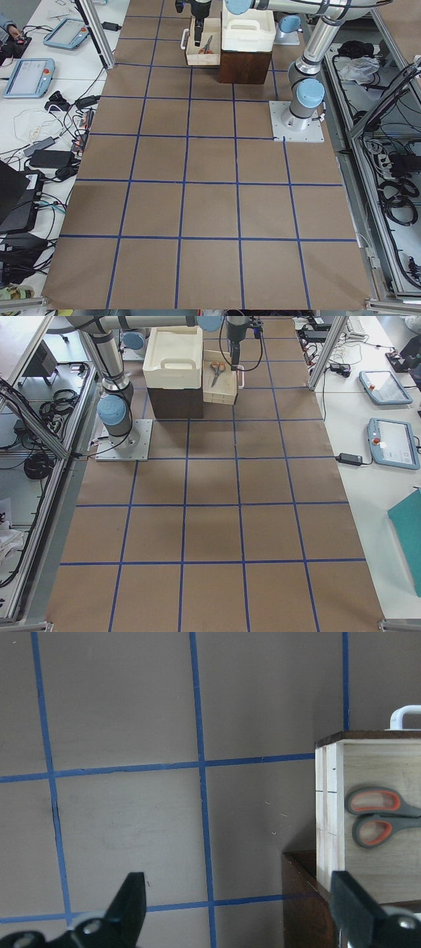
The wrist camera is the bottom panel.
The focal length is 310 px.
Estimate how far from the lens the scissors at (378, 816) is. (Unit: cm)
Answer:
38.6 centimeters.
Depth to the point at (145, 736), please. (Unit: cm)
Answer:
The point at (145, 736) sits about 48.4 centimeters away.
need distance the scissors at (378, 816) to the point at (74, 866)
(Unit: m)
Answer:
About 0.459 meters, straight-line.
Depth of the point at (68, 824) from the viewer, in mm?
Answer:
The camera is 493 millimeters from the point at (68, 824).
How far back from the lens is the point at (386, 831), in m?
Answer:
Estimated at 0.389 meters.
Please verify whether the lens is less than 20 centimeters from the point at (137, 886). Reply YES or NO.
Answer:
YES.
